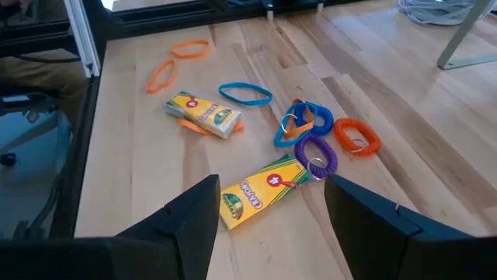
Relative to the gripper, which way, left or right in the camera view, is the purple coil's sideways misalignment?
Right

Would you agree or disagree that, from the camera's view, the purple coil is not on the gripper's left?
Agree

